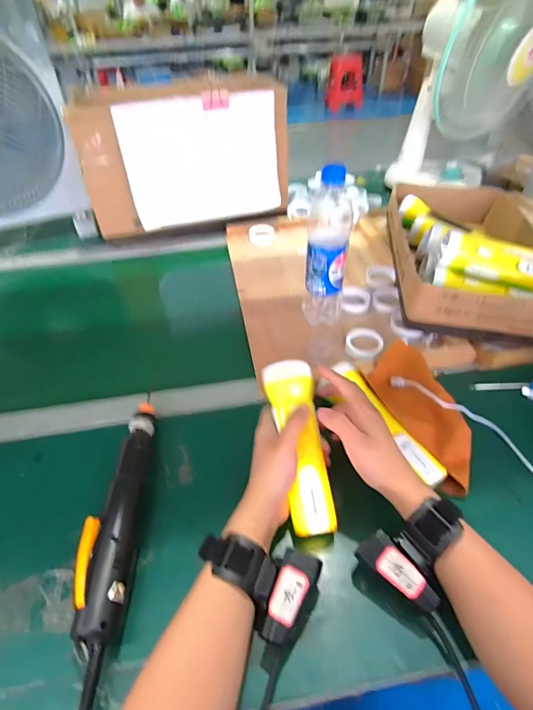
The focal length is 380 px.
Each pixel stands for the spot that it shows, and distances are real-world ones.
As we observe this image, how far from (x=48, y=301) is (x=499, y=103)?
3.999 ft

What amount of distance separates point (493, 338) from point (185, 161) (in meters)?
0.635

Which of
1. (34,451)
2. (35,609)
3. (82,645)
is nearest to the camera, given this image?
(82,645)

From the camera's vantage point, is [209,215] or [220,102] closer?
[220,102]

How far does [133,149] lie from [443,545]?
0.767m

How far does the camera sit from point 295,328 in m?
0.609

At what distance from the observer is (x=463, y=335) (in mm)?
555

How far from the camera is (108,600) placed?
0.323 meters

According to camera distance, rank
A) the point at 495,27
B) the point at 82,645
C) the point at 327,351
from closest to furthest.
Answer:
the point at 82,645 → the point at 327,351 → the point at 495,27

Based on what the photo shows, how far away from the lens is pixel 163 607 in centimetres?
35.2

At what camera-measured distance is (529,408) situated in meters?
0.496

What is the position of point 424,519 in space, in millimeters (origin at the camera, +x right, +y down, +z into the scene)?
(131, 138, 320)

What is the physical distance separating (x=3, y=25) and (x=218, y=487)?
0.884 meters

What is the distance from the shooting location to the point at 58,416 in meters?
0.513

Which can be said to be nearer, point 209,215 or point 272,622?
point 272,622

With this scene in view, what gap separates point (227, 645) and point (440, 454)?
0.920 ft

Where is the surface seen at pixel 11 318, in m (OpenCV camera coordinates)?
(-0.642, -0.093, 0.968)

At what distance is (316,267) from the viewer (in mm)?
537

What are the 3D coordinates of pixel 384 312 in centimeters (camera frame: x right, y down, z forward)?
(19.1, -6.9, 62.1)

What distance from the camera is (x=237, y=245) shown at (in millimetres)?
811

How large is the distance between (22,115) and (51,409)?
60.7 centimetres

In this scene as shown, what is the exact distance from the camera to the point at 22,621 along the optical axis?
345 millimetres
